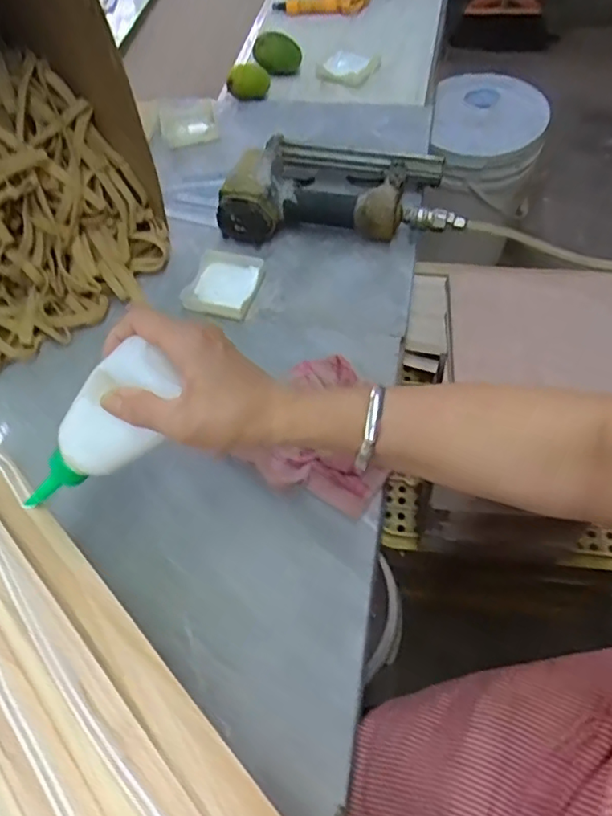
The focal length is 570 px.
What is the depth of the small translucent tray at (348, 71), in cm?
81.3
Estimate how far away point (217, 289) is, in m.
0.613
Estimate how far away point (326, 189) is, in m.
0.625
